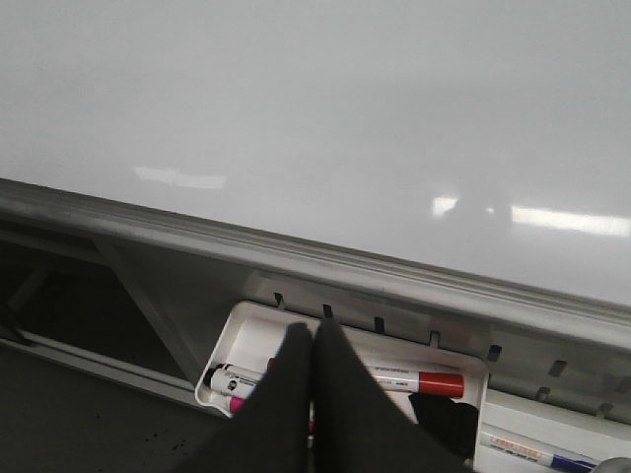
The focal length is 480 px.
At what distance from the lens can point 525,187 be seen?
20.6cm

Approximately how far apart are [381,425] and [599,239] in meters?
0.17

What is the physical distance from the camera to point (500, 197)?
0.21 m

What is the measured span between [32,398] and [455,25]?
1.25 metres

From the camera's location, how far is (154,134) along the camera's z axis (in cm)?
26.1

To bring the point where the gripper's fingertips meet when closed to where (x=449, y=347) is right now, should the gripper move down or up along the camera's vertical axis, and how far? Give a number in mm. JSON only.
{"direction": "down", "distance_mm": 54}

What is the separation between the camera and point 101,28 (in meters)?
0.26

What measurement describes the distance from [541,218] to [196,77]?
17.9cm

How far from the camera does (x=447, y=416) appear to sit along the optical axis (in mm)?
325

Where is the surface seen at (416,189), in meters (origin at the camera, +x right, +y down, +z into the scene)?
(0.044, -0.017, 0.221)

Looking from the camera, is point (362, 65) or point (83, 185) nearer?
point (362, 65)

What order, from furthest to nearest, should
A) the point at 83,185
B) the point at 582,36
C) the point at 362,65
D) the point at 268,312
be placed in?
the point at 268,312 > the point at 83,185 > the point at 362,65 > the point at 582,36

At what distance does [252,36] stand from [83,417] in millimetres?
1088

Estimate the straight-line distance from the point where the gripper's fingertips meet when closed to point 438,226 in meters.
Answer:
0.12

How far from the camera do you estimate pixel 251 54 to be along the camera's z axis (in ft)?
0.78

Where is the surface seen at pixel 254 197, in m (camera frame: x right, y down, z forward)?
(-0.033, -0.015, 0.246)

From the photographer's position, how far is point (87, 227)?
0.28 meters

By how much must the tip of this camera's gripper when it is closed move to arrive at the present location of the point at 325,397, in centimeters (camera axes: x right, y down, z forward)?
(0.0, -0.2, -3.3)

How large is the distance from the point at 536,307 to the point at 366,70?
0.13 metres

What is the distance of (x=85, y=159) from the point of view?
27.7 cm

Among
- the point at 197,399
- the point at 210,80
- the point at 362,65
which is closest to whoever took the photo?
the point at 362,65

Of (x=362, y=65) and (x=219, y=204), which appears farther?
(x=219, y=204)

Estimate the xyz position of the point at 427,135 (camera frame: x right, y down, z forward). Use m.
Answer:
(0.048, -0.041, 0.217)

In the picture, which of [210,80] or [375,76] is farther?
[210,80]

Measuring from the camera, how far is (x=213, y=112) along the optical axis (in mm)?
248

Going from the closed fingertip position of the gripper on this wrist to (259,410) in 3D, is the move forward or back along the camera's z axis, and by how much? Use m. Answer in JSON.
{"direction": "back", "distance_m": 0.041}
